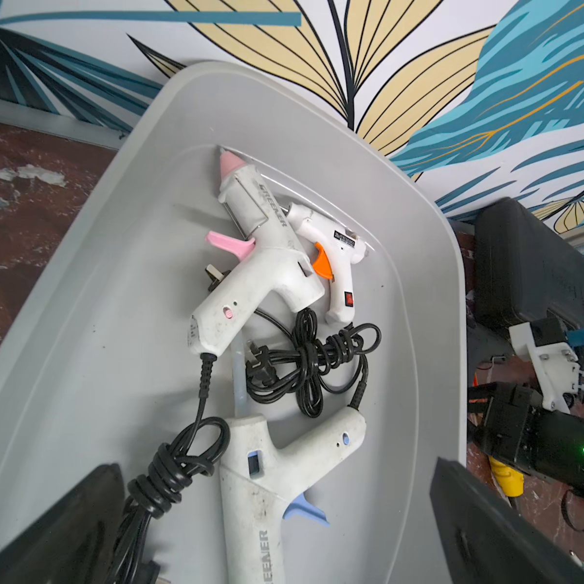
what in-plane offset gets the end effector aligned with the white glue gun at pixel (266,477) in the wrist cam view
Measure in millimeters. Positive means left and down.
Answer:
8, 142
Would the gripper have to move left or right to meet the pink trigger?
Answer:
left
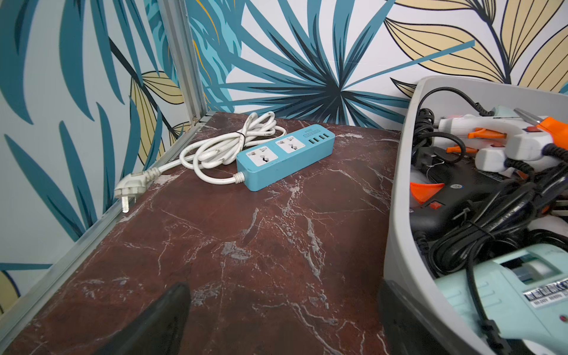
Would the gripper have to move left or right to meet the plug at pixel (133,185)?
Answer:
left
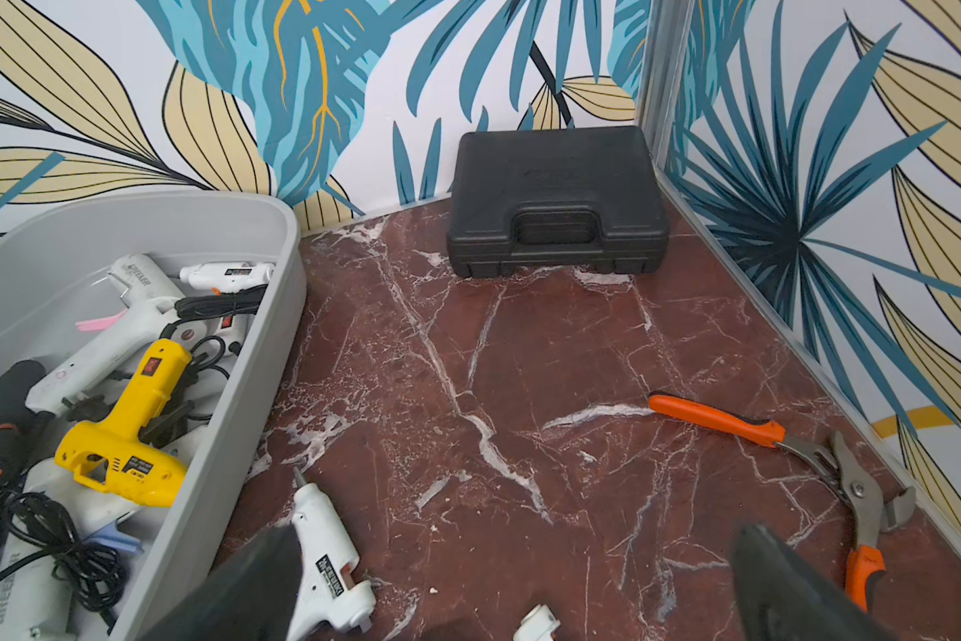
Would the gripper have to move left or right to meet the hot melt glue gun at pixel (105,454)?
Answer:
left
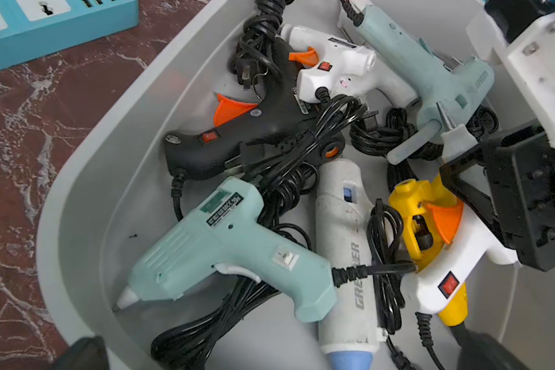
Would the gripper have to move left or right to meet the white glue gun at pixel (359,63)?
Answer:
right
